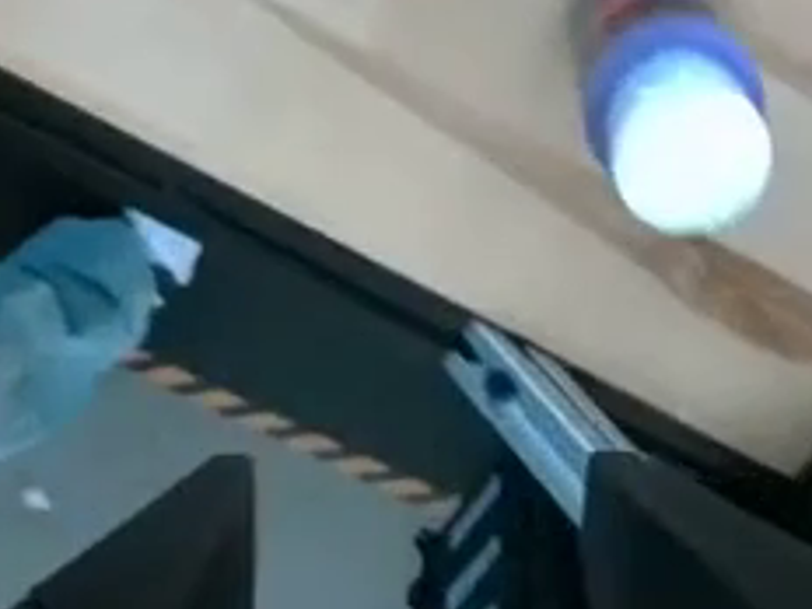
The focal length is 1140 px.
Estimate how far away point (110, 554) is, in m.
0.081
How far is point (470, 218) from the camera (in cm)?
31.1
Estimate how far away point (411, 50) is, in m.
0.291
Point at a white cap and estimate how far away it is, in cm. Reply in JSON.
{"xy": [687, 145], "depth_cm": 18.8}
